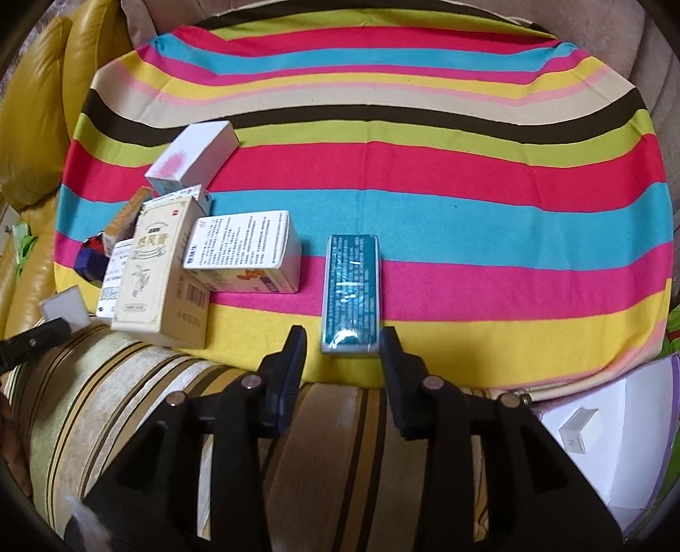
Estimate where the pink blotch is relative to the camera in 3D, returning x, y, z in cm with axes x right, y down, z forward.
Answer: (-17.0, -9.6, 20.2)
